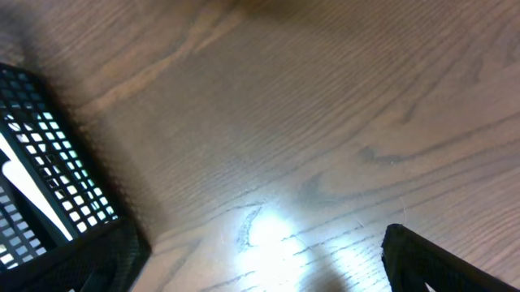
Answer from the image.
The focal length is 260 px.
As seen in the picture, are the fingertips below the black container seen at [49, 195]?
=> yes
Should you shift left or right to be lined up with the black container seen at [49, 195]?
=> left
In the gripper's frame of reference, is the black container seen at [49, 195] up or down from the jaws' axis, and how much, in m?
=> down by 0.064 meters
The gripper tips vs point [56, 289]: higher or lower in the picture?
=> higher
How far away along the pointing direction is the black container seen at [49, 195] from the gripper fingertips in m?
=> roughly 0.117 meters
